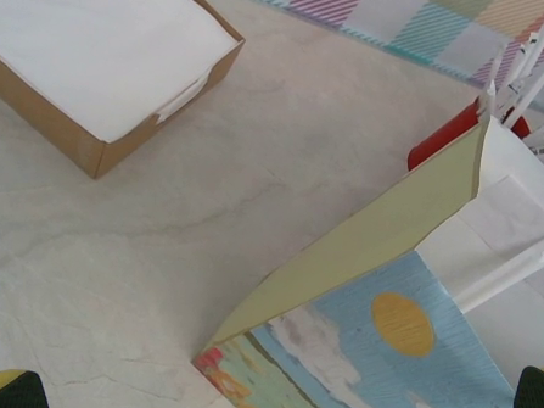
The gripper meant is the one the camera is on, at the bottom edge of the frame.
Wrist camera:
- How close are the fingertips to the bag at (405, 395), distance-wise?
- About 0.146 metres.
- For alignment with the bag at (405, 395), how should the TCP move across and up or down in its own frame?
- Right: 0.059 metres; down: 0.098 metres.
